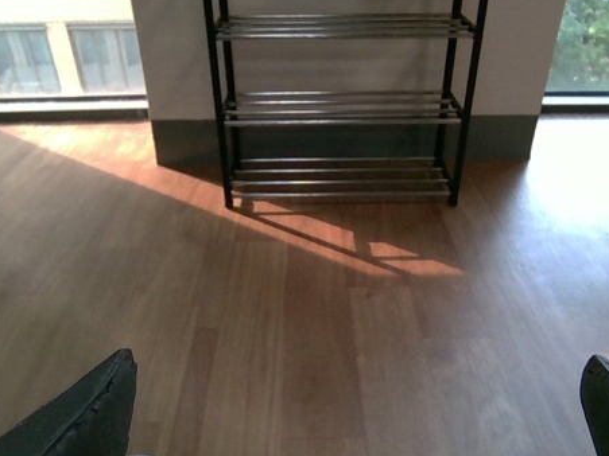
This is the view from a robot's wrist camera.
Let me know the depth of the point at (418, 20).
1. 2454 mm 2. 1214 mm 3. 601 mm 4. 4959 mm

2

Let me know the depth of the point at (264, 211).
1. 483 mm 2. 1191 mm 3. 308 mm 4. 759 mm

2

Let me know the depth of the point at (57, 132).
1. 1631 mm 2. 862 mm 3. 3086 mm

1

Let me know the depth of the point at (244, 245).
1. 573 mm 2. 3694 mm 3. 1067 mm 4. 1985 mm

3

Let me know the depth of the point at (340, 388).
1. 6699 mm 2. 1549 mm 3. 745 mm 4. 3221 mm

3

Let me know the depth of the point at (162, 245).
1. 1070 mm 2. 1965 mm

1

